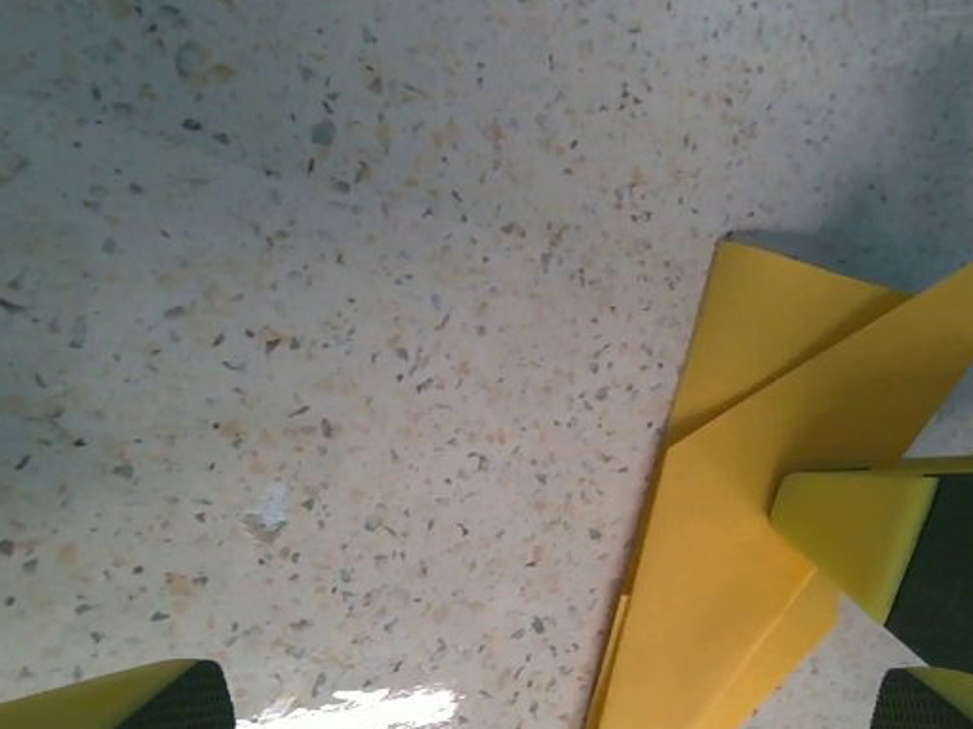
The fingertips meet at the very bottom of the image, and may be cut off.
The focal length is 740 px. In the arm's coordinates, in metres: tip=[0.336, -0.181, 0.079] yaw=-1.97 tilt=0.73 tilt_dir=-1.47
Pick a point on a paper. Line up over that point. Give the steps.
Paper: pixel (817, 370)
Where the gripper would land: (338, 558)
Gap right in the image ≈ 0.134 m
Gap up in the image ≈ 0.034 m
Image right, in the arm's axes = (cos(yaw), sin(yaw)) = (cos(-1.97), sin(-1.97)) = (-0.389, -0.921)
Image up, in the arm's axes = (-sin(yaw), cos(yaw)) = (0.921, -0.389)
Move = gap right × image right + gap up × image up = 0.134 × (-0.389, -0.921) + 0.034 × (0.921, -0.389) = (-0.021, -0.137) m
Goal = tip + move = (0.336, -0.181) + (-0.021, -0.137) = (0.315, -0.318) m
Distance to move = √((-0.021)² + (-0.137)²) = 0.139 m
Lined up to begin with (within 0.02 m)? 0.139 ≥ 0.02, so no
